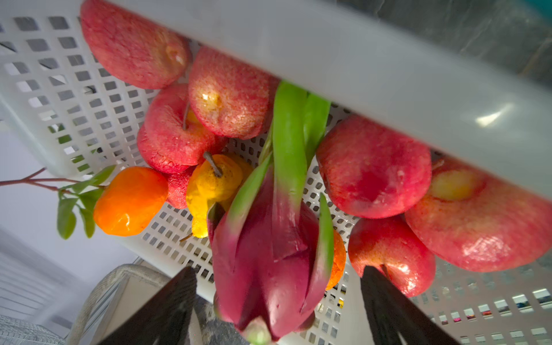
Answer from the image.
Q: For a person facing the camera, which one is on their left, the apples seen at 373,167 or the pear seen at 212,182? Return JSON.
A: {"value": "the apples"}
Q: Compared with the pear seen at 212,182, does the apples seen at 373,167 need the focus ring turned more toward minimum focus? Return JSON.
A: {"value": "yes"}
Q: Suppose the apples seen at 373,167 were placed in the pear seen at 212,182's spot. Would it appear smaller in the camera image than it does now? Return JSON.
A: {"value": "yes"}
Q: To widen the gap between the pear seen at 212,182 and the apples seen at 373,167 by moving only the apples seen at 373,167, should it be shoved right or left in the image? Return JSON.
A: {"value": "right"}
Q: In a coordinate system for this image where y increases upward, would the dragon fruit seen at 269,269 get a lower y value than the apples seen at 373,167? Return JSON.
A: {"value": "yes"}
